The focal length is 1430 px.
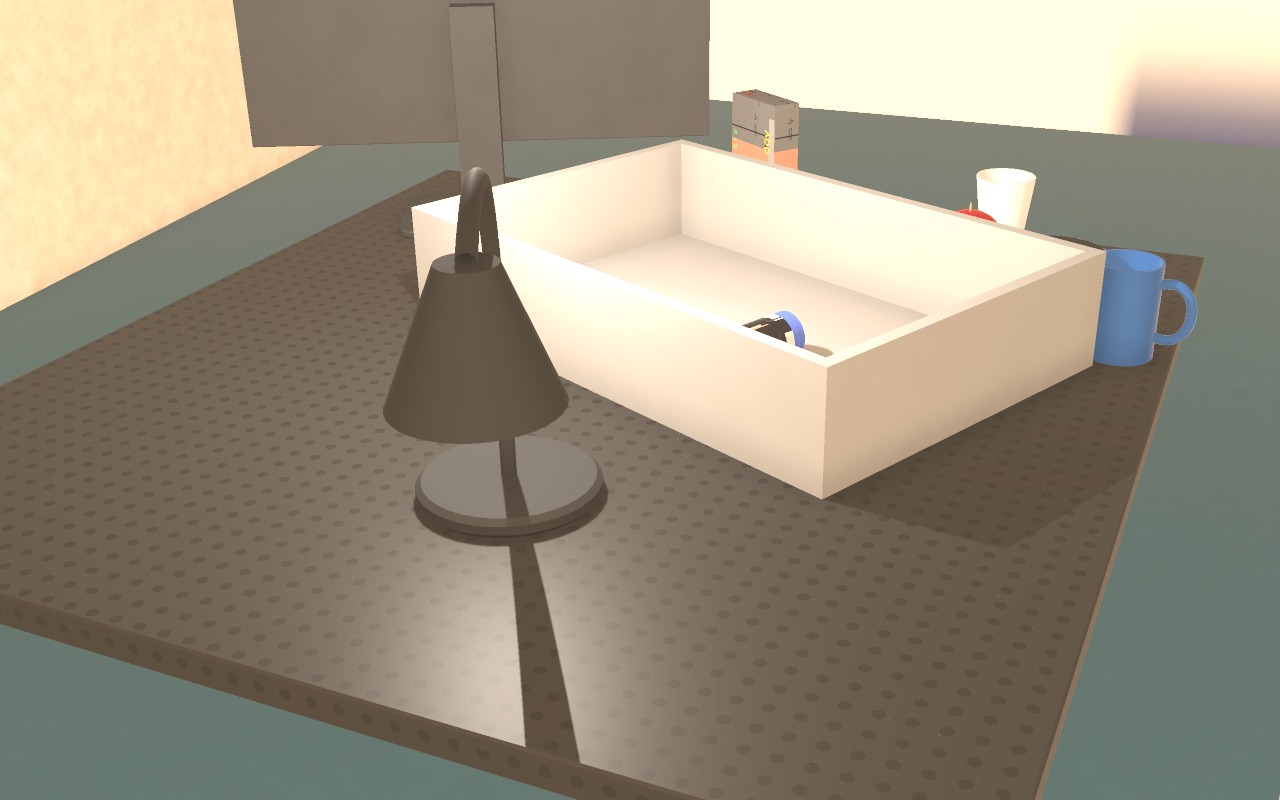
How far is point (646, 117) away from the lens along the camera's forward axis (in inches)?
72.77

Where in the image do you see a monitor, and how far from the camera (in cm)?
(472, 73), 179.2 cm

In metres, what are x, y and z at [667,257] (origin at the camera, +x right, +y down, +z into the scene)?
(0.033, -0.173, 1.734)

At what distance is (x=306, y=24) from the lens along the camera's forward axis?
178.8 centimetres

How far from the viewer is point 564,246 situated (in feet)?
5.546

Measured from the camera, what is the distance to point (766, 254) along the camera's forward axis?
1709mm

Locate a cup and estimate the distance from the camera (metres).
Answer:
[1005,194], 1.710 metres

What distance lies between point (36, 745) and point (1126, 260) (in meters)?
1.899

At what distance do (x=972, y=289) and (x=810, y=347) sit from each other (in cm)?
18.3

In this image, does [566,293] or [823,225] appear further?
[823,225]

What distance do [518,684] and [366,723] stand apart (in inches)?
4.11

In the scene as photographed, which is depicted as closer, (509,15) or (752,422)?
(752,422)

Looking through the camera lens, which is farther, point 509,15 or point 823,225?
point 509,15

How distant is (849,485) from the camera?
1206 millimetres

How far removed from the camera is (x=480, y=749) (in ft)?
3.011

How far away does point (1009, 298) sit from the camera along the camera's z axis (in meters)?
1.283

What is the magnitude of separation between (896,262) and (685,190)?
1.107 feet

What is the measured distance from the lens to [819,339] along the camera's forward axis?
1.490m

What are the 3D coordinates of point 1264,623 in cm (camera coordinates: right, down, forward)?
(114.7, 41.1, 262.0)
